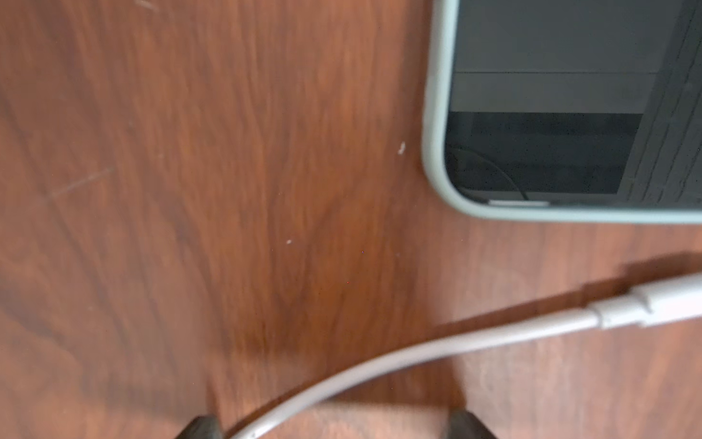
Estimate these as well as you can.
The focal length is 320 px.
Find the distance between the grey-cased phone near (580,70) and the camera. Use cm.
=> 6.5 centimeters
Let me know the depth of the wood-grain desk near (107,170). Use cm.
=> 7.5 centimeters
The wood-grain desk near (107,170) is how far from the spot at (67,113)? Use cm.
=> 1.4 centimeters
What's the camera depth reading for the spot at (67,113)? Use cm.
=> 7.2 centimeters
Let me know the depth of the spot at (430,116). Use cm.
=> 7.0 centimeters
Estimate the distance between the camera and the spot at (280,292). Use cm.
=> 8.3 centimeters
